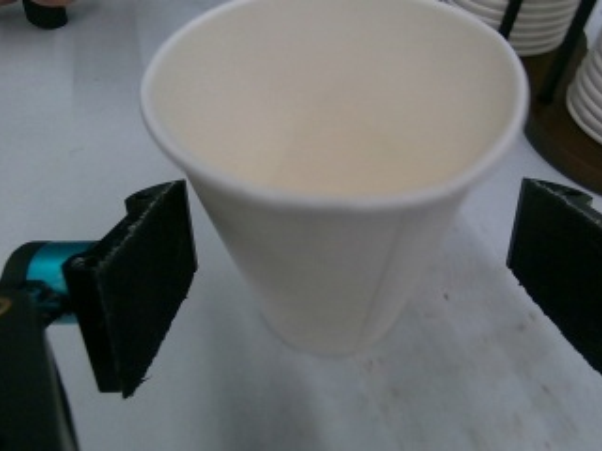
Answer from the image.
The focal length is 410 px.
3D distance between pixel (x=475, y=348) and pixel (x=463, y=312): 0.5 inches
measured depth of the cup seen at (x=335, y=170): 4.9 inches
